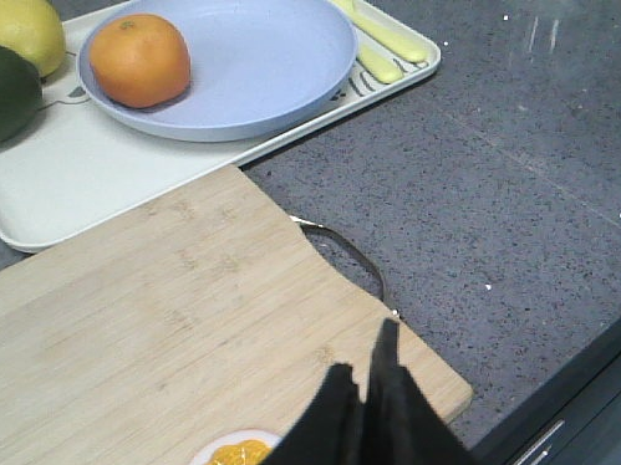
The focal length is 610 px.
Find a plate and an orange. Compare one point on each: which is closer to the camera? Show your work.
Plate: pixel (269, 59), depth ≈ 55.1 cm
Orange: pixel (140, 59), depth ≈ 45.1 cm
Compare the depths: 45.1 < 55.1
Closer to the camera: orange
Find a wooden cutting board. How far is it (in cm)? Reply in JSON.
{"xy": [187, 323], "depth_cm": 34.5}
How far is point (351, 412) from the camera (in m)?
0.109
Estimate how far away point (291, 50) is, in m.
0.561
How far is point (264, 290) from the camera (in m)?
0.362
